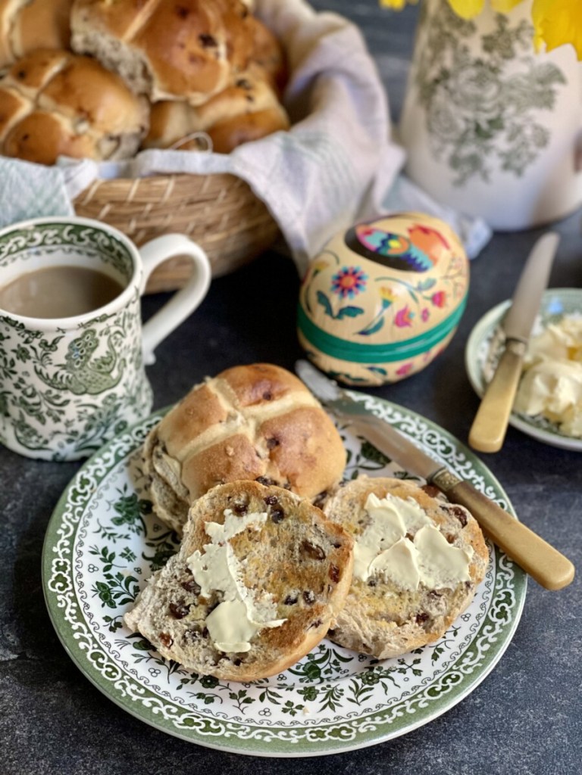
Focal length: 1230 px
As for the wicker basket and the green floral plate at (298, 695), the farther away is the wicker basket.
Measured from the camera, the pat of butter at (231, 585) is 0.501 m away.
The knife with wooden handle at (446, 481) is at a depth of 0.558 m.
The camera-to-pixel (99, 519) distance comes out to 0.551 m.
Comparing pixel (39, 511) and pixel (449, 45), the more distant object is pixel (449, 45).
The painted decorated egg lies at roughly 0.599 m from the camera.
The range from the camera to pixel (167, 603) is 0.508 m.
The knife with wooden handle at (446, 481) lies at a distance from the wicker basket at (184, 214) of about 0.199 m.
